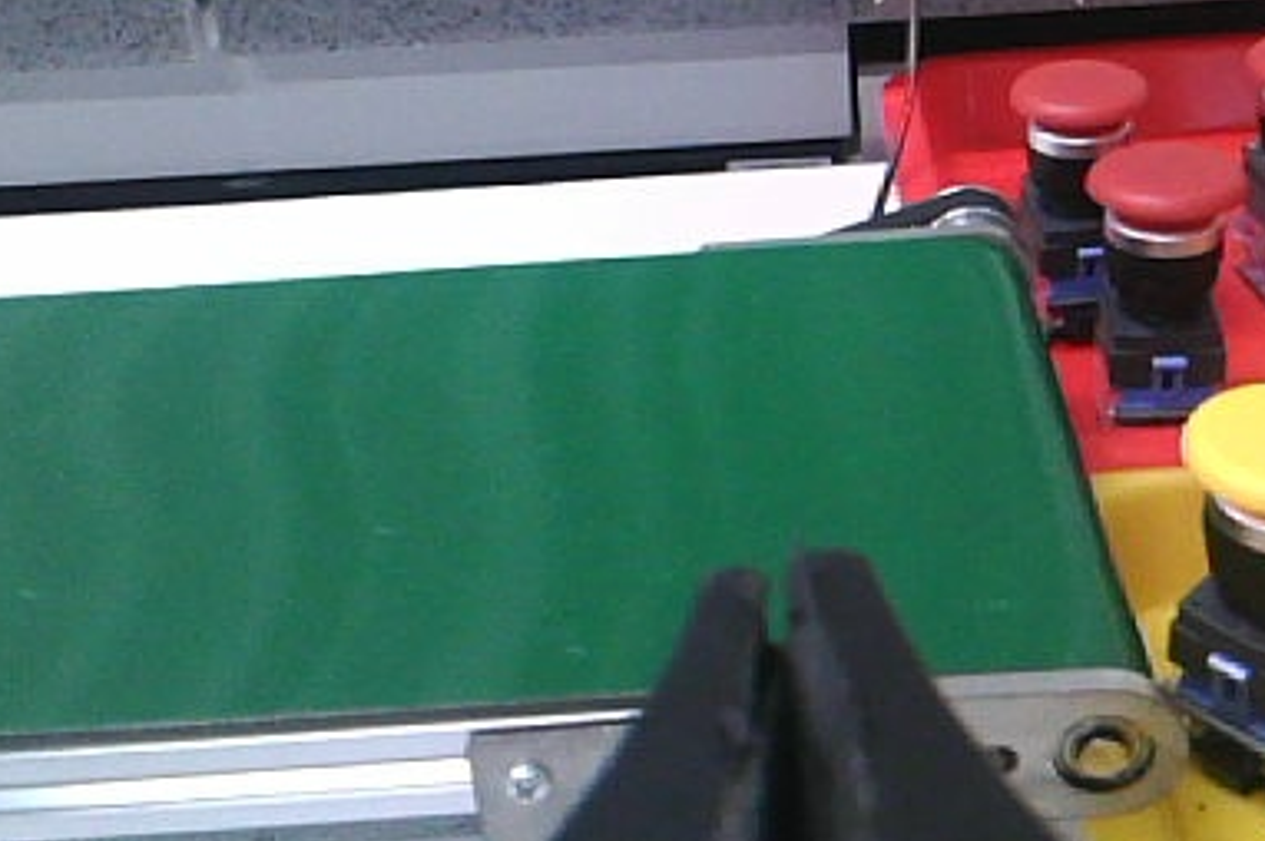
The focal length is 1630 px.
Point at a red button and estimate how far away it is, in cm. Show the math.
Location: (1067, 97)
Endpoints: (1011, 97), (1144, 97)
Size in pixels = 1144 − 1011 = 133 px
Physical size ≈ 3.5 cm
Depth = focal length × physical size ÷ size in pixels = 1630 × 3.5 ÷ 133 = 42.9 cm
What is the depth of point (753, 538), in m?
0.296
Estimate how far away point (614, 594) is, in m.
0.284
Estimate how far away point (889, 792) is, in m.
0.082
